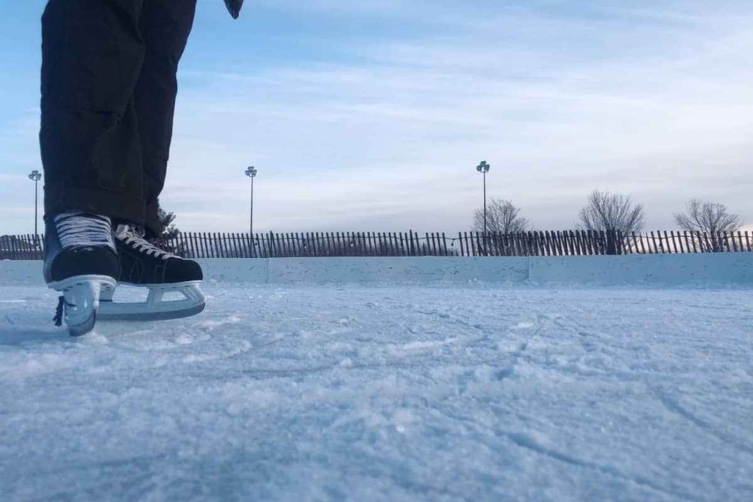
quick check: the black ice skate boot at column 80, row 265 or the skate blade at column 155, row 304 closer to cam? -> the black ice skate boot
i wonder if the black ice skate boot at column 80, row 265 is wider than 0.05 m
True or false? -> true
